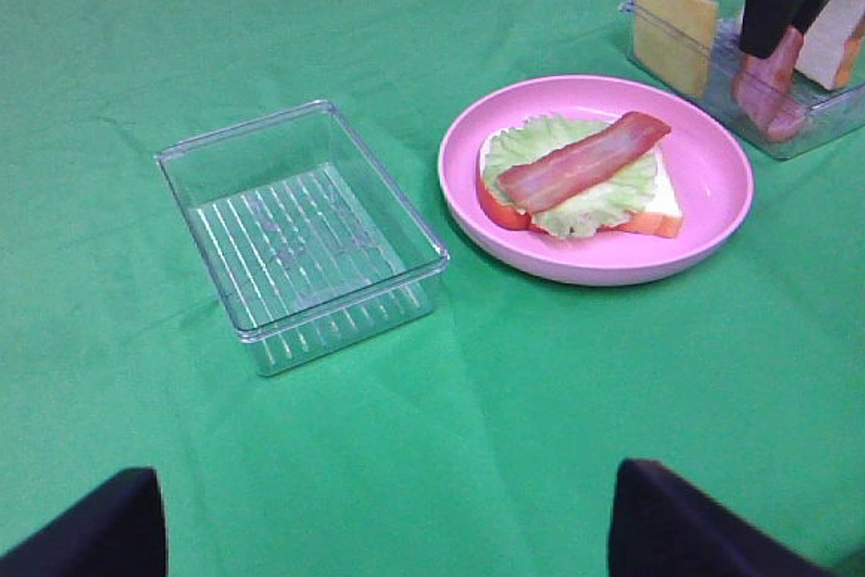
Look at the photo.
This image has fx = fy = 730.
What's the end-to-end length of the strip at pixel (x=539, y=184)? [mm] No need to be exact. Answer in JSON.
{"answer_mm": 124}
